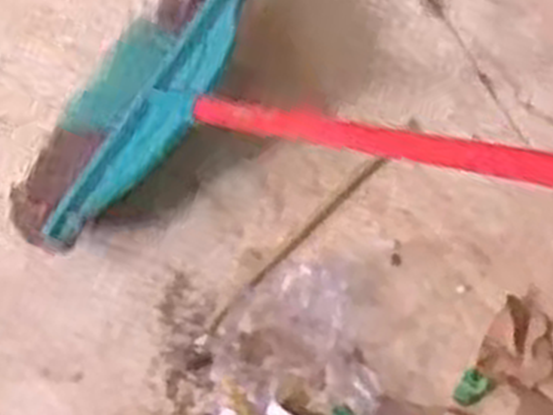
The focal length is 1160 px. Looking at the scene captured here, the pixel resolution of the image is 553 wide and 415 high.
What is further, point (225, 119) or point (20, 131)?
point (20, 131)

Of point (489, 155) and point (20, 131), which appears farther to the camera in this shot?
point (20, 131)

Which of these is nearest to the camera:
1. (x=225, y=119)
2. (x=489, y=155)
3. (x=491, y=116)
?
(x=489, y=155)

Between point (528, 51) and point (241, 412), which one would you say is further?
point (528, 51)

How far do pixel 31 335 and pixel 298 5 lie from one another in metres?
0.444

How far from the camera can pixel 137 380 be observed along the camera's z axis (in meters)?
1.126

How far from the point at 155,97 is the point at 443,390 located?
38.9 centimetres

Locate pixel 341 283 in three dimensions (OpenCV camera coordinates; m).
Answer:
(0.063, 0.074, 1.133)

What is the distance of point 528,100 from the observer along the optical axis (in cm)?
121.9

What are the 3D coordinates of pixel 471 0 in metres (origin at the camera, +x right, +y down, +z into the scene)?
(0.211, -0.222, 1.254)

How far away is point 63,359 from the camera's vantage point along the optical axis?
113.1 centimetres

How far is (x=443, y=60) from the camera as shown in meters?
1.236

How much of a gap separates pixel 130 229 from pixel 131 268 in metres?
0.040

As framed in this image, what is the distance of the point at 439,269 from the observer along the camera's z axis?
114.9 centimetres

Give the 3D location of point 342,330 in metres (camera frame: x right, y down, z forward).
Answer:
(0.065, 0.120, 1.130)

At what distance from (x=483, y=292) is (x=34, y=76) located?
51.0cm

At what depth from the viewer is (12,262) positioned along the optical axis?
3.786 ft

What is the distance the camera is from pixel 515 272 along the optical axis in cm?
116.2

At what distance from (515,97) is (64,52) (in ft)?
1.554

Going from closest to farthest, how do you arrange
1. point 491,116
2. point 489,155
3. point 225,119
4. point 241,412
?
point 489,155
point 225,119
point 241,412
point 491,116

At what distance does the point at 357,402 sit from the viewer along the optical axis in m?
1.104

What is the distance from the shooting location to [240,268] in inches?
44.95

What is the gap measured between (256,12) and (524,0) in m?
0.288
